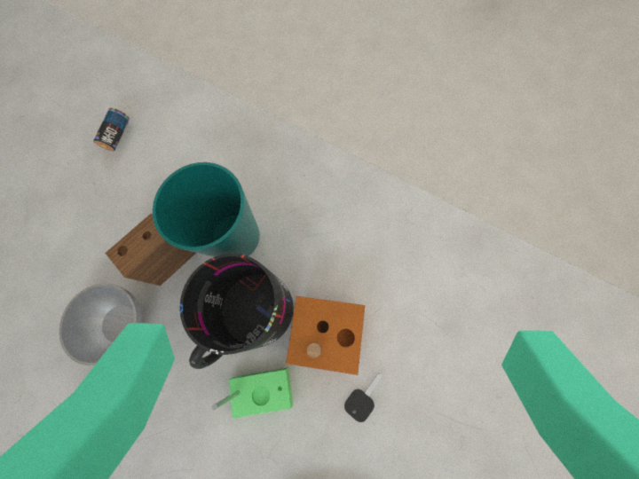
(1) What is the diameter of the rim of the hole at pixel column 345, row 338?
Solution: around 17 mm
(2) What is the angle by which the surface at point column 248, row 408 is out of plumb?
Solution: around 90°
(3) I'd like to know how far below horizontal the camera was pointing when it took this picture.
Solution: around 74°
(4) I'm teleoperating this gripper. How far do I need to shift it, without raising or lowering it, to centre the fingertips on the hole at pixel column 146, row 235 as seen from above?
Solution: around 222 mm
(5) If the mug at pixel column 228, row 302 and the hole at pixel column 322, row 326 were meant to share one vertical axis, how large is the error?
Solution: around 81 mm
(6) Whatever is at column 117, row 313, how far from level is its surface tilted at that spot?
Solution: around 0°
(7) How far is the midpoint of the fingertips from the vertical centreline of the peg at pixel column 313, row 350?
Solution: around 29 mm
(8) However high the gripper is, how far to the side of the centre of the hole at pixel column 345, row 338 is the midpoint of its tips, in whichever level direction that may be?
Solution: around 4 mm
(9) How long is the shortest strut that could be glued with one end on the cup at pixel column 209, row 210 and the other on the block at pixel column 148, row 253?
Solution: around 10 mm
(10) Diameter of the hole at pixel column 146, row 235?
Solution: around 10 mm
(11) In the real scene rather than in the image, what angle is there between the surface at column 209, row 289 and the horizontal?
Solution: around 89°
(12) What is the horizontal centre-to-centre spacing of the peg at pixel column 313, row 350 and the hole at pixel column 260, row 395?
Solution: around 77 mm
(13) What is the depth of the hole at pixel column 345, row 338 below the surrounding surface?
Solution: around 16 mm
